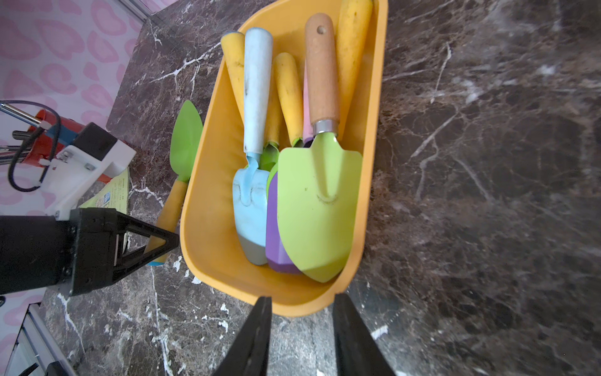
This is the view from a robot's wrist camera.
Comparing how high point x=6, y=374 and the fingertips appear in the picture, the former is lower.
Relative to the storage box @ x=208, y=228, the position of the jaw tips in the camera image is lower.
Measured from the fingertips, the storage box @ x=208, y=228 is 14.3 cm away.
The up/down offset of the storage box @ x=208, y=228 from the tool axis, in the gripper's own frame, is 3.7 cm down.
